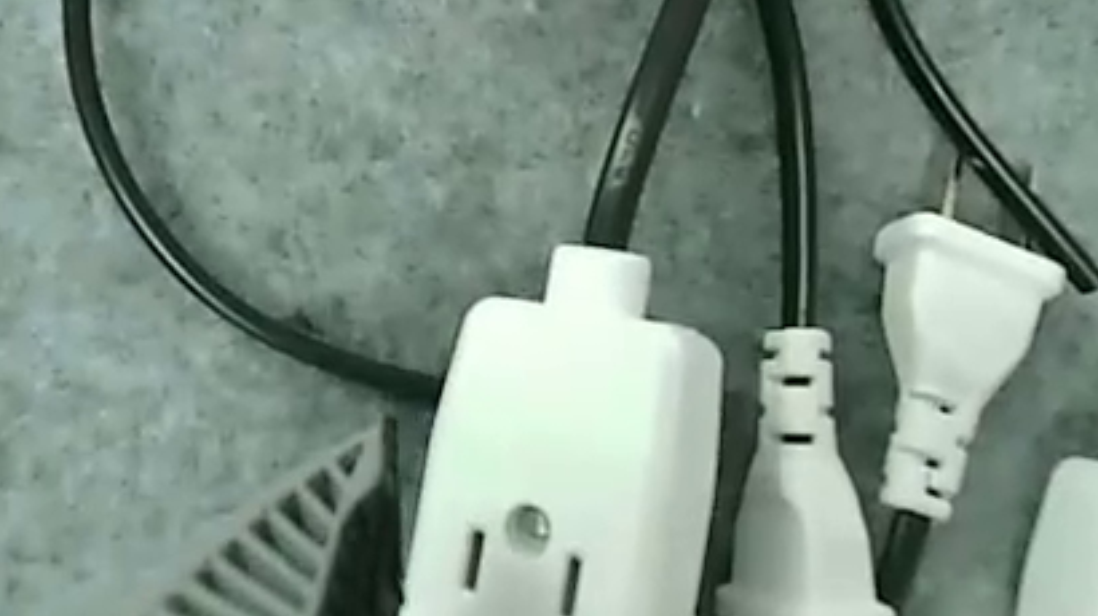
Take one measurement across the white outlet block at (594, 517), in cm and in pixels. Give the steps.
Real size ≈ 3.0 cm
Opposite edges: (422, 494), (709, 533)
Size in pixels = √((709 − 422)² + (533 − 494)²) = 290 px
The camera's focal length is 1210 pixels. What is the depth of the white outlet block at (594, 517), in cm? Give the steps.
Distance = focal length × real size ÷ size in pixels = 1210 × 3.0 ÷ 290 = 12.5 cm
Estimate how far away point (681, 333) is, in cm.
12.3
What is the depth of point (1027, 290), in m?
0.153
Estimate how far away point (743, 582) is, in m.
0.148
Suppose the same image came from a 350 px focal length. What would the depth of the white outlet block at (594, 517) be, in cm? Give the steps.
Distance = focal length × real size ÷ size in pixels = 350 × 3.0 ÷ 290 = 3.6 cm
